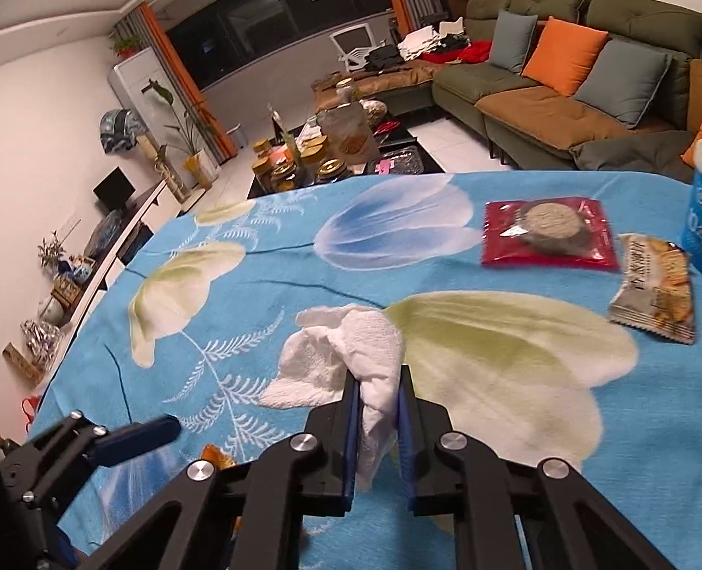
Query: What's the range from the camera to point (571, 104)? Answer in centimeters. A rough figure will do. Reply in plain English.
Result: I'd say 101 centimeters.
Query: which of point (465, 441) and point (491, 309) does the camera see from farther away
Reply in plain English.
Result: Point (491, 309) is further.
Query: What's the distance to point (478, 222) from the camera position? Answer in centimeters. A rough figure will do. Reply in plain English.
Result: Somewhere near 21 centimeters.
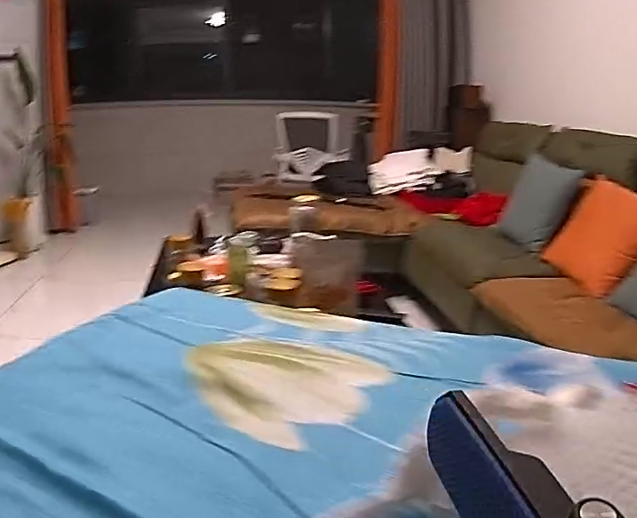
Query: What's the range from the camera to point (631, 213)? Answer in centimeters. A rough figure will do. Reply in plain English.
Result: I'd say 179 centimeters.
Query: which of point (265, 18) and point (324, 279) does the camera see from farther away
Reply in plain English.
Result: Point (265, 18) is further.
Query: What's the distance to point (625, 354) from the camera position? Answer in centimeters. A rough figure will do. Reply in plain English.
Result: Somewhere near 127 centimeters.
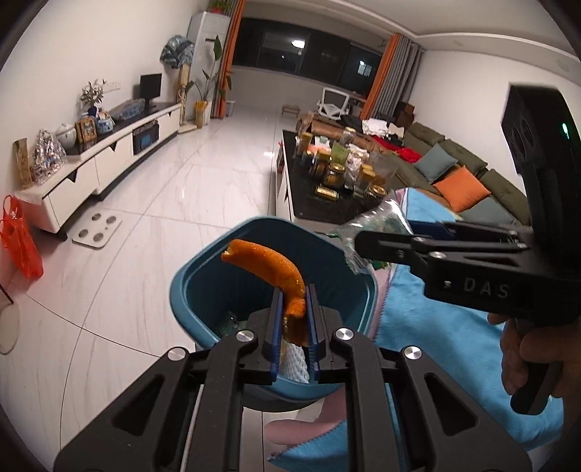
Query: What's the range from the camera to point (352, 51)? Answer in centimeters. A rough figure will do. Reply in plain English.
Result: I'd say 318 centimeters.
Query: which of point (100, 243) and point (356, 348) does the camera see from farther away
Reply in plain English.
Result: Point (100, 243) is further.
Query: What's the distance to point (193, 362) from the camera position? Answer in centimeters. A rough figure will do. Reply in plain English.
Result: Somewhere near 7 centimeters.
